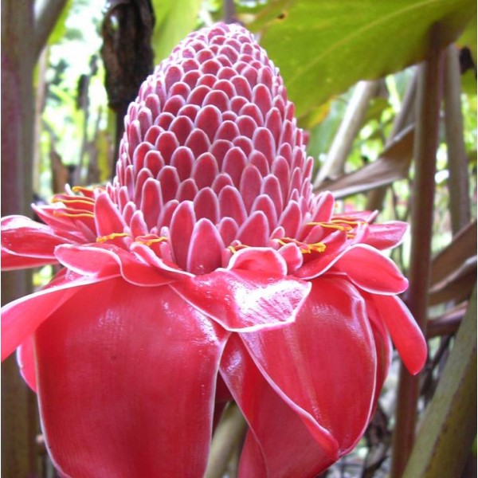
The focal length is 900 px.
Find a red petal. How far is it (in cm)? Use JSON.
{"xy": [323, 361], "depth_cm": 29.0}
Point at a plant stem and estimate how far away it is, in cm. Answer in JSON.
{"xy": [455, 143], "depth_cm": 62.6}
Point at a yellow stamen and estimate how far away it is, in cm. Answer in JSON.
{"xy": [303, 245], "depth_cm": 33.0}
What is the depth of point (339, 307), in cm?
30.5
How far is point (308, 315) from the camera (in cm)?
29.7
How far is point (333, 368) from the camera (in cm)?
29.1
